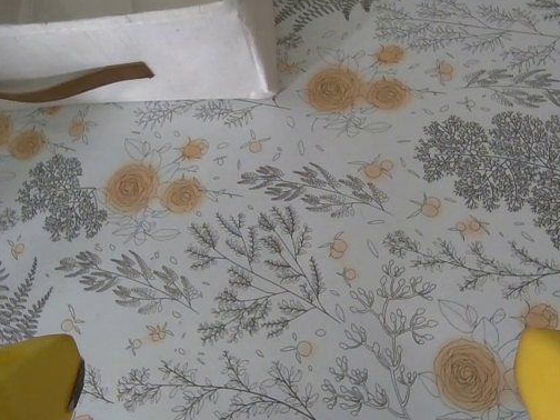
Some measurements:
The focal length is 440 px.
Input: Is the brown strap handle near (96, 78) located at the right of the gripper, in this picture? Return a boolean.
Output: False
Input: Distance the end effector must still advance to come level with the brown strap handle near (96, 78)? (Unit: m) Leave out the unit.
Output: 0.242
